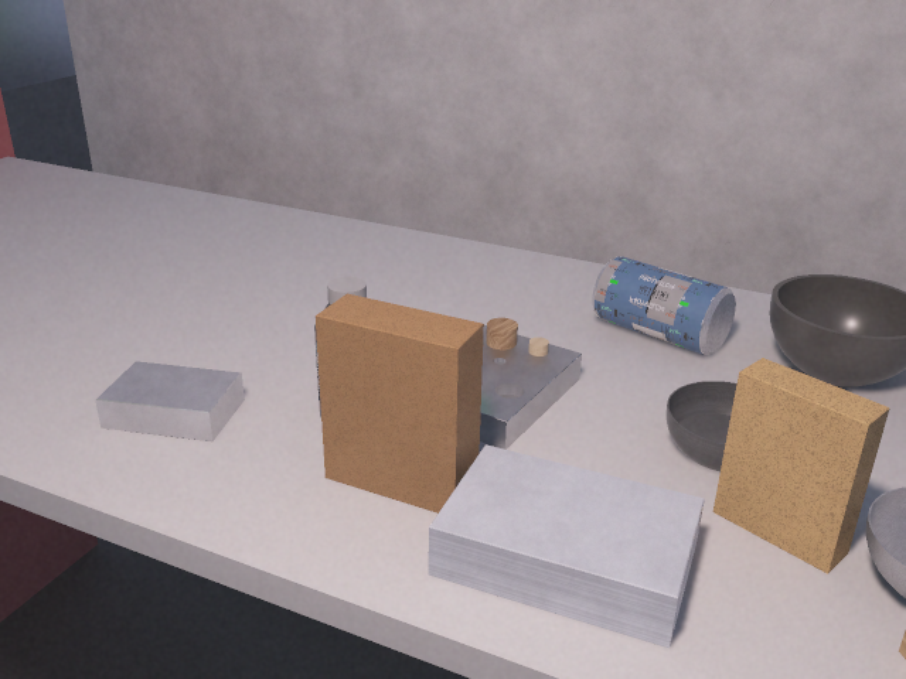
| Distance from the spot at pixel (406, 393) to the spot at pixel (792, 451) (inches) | 9.8 |
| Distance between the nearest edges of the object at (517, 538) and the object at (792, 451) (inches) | 1.5 |
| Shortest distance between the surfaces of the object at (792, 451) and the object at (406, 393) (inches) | 6.6 |
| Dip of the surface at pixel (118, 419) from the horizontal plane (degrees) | 90 |
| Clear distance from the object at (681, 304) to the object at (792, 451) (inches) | 7.7 |
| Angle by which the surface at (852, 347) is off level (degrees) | 86 |
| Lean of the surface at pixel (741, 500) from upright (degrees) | 0 |
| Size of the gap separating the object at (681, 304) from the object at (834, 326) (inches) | 1.3 |
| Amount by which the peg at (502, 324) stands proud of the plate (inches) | 0.7 |
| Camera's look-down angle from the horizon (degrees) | 27 |
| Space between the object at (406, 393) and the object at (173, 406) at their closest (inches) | 4.1 |
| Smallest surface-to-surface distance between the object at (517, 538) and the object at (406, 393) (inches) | 0.2 |
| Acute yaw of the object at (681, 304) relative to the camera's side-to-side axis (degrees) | 40 |
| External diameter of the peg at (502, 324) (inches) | 1.1 |
